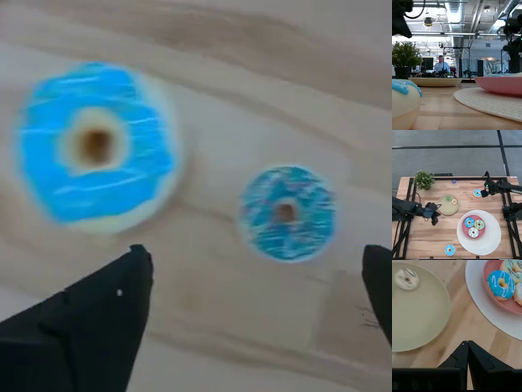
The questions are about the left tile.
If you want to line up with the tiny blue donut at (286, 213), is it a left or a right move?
right

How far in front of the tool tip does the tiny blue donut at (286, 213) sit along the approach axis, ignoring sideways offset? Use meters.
about 0.062 m

